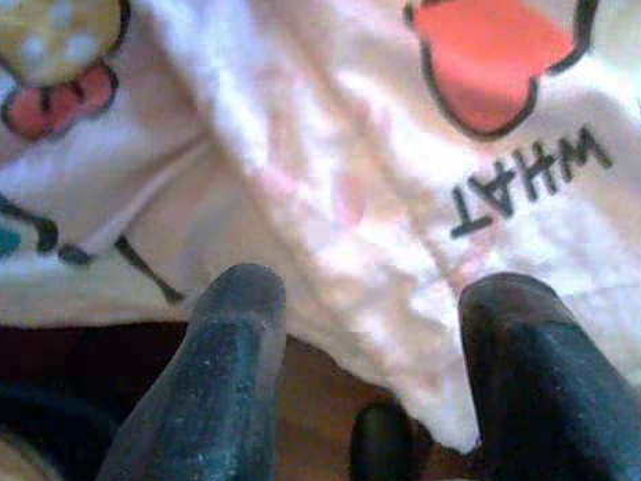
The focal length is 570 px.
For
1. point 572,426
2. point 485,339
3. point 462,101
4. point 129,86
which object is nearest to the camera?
point 572,426

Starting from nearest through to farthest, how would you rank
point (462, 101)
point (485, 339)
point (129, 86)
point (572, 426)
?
1. point (572, 426)
2. point (485, 339)
3. point (462, 101)
4. point (129, 86)

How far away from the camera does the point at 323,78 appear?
0.215 metres

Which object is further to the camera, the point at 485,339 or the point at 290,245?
the point at 290,245

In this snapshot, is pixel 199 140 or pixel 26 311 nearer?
pixel 199 140

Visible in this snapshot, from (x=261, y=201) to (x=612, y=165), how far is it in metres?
0.138

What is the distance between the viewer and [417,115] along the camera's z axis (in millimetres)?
214

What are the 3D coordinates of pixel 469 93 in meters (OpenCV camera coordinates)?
(0.056, -0.056, 0.212)

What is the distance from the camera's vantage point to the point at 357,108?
0.214 meters

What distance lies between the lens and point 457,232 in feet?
0.725

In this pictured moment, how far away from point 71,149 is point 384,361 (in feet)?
0.543

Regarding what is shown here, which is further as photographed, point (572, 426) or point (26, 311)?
point (26, 311)

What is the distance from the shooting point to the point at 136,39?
0.770ft

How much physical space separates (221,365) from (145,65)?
20.0 cm

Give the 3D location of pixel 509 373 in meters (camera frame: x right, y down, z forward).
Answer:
(0.026, 0.018, 0.075)

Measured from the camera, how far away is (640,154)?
0.213m

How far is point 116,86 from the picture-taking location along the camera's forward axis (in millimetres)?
239

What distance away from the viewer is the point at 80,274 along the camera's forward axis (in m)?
0.274

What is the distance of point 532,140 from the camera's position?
0.705 ft

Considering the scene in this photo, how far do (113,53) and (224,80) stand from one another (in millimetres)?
56

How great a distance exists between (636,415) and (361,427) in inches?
24.06

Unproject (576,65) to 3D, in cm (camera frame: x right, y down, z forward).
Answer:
(9.7, -6.6, 21.0)

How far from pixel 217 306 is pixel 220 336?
1.0cm
